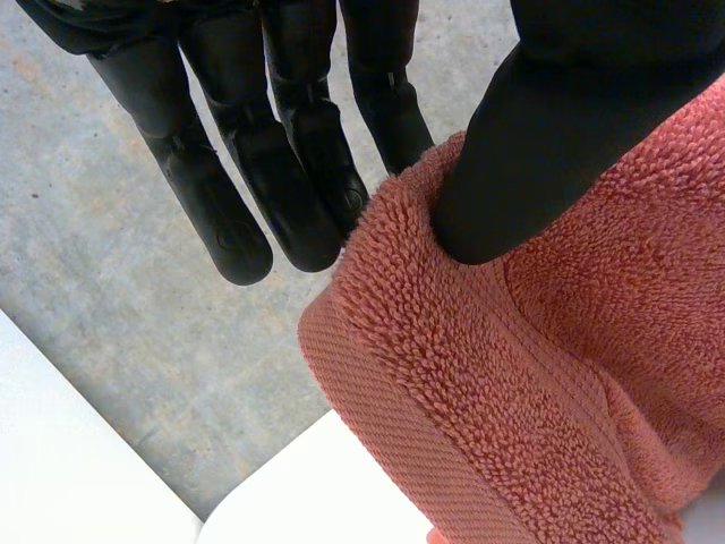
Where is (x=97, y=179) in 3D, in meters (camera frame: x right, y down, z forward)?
(-0.346, -0.125, 0.574)

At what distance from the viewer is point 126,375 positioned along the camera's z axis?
59.9 centimetres

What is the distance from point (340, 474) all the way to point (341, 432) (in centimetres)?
9.2

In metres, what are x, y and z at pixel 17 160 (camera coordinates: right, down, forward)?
(-0.439, -0.147, 0.559)

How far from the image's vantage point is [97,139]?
1.871 feet

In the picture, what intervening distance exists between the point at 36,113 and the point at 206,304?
31.9cm

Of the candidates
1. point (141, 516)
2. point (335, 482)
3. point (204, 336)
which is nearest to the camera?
point (335, 482)

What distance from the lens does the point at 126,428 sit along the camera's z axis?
23.72 inches

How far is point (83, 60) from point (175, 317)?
0.349 m

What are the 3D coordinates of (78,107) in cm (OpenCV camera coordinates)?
(-36.5, -21.6, 56.4)

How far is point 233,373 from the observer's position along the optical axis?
618 millimetres

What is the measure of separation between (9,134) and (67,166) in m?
0.075

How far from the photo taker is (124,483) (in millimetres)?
534

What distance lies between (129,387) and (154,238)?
20.5cm

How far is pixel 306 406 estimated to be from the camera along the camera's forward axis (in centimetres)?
63.5

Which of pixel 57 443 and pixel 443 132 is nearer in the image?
pixel 57 443

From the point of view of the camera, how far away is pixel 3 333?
1.764 feet

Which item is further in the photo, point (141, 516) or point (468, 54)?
point (468, 54)

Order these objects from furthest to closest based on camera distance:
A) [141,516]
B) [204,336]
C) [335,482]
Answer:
[204,336]
[141,516]
[335,482]

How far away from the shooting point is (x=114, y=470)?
53.7cm

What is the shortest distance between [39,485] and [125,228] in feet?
1.010

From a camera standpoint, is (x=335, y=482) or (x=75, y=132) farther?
(x=75, y=132)

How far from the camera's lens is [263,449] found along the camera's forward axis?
2.072 ft
